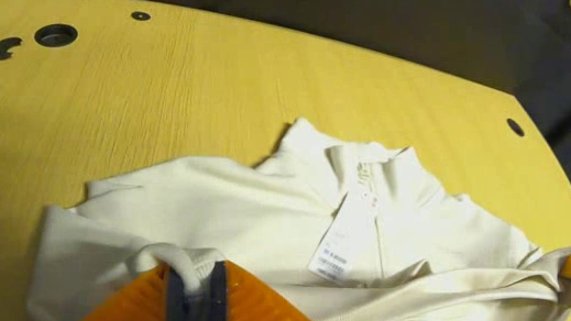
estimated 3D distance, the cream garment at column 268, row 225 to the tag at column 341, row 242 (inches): 3
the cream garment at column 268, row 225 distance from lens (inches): 11
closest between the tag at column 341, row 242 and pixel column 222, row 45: tag at column 341, row 242
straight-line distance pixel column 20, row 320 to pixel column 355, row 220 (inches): 12
